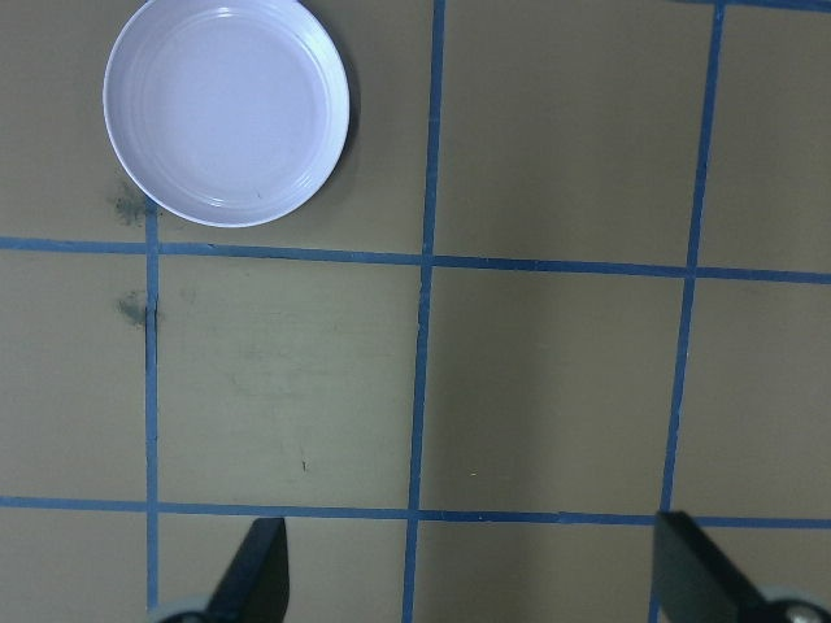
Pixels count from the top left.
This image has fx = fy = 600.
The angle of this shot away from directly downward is 7 degrees.
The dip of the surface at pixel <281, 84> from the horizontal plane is 1 degree.
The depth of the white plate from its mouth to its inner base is 20 mm.
